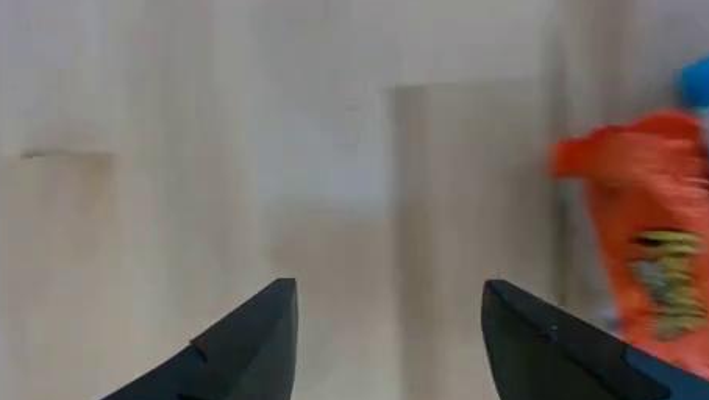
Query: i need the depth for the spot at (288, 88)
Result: Around 14.9 centimeters
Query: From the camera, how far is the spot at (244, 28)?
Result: Around 15.0 centimeters
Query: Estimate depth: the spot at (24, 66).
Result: Around 16.4 centimeters
